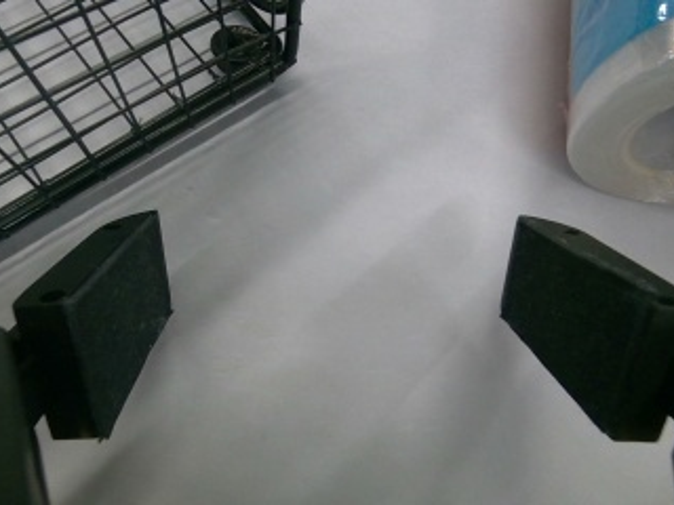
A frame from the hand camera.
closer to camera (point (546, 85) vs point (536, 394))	point (536, 394)
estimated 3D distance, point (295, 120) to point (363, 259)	4.5cm
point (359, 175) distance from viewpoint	12.7cm
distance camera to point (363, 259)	12.0cm
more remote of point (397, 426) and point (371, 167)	point (371, 167)
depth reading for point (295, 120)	13.0cm
